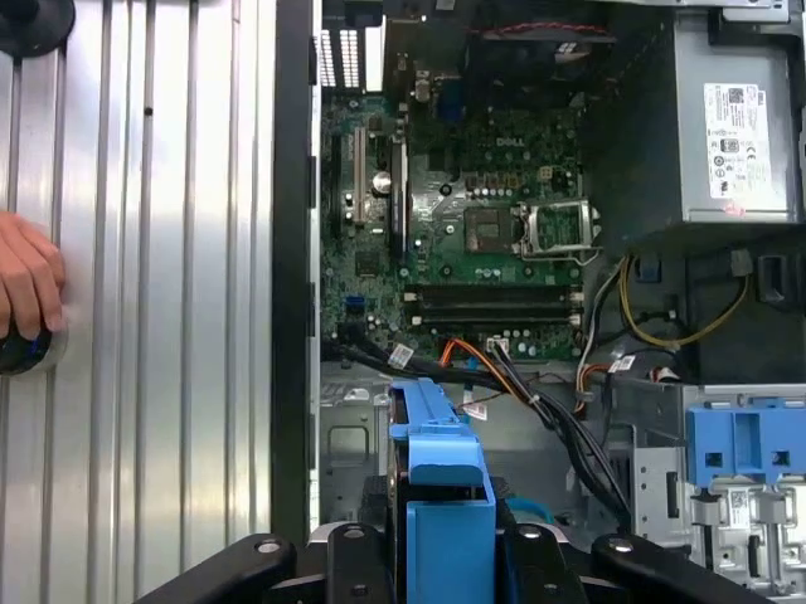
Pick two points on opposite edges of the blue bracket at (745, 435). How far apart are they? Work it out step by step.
Physical span ~ 4.2 cm
Edge pixels: (744, 406), (748, 476)
Apparent span = sqrt((748 - 744)**2 + (476 - 406)**2) = 70 px
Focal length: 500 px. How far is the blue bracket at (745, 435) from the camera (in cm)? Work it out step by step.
Depth = focal length * physical span / apparent span = 500 * 4.2 / 70 = 30.0 cm
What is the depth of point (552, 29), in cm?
31.8
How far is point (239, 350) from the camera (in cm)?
45.3
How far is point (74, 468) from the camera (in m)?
0.436
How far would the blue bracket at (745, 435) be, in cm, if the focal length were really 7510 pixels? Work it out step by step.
Depth = focal length * physical span / apparent span = 7510 * 4.2 / 70 = 450.6 cm
